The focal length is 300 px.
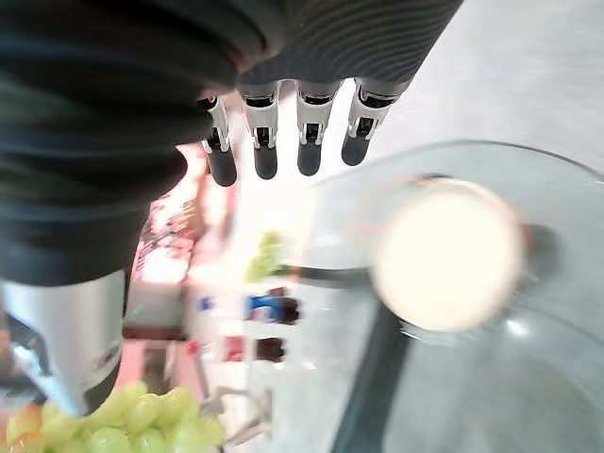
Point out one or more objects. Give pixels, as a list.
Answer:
- plate (444, 255)

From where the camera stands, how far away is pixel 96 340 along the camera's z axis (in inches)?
2.98

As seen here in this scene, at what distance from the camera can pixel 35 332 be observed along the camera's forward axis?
0.067 metres

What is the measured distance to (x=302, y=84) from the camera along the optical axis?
0.396ft

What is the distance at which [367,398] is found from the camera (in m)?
0.556

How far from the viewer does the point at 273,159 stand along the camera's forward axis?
187 mm

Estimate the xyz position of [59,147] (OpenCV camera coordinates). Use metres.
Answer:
(-0.035, -0.015, 0.045)

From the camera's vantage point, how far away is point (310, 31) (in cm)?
7.0

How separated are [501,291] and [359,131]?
282 millimetres

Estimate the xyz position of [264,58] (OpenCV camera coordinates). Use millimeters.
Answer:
(-6, -41, 67)

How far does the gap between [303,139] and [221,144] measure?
47 mm

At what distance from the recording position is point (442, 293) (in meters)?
0.391

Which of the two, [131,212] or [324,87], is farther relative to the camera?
[324,87]

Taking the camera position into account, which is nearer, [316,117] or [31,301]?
[31,301]

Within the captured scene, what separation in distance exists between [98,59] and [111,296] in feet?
0.172

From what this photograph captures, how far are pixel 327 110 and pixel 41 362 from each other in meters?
0.143

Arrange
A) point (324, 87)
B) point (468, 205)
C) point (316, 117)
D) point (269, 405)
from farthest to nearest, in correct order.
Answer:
point (269, 405)
point (468, 205)
point (316, 117)
point (324, 87)

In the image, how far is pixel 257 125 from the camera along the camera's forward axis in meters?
0.153
